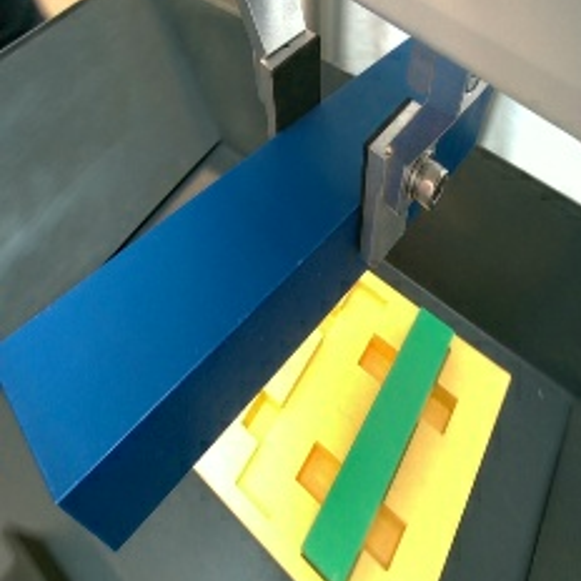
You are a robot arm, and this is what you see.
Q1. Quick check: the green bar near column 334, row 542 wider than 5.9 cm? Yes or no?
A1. no

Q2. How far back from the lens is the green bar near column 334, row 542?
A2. It's about 29.8 cm away.

